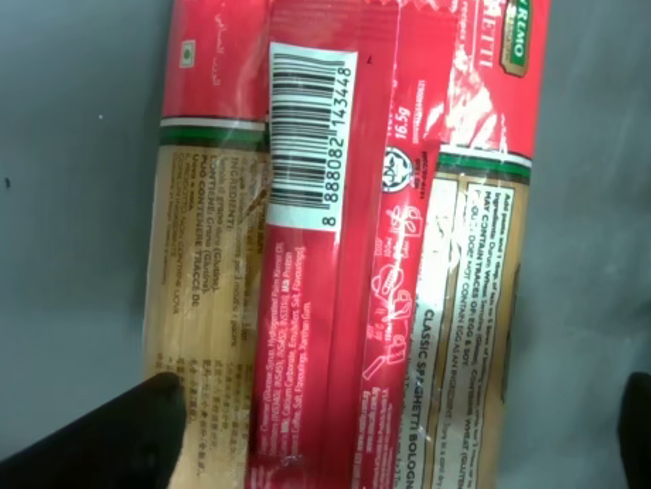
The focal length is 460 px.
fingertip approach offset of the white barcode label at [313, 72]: 1.7 cm.
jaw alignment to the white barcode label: 1.4 cm to the left; 6.2 cm up.
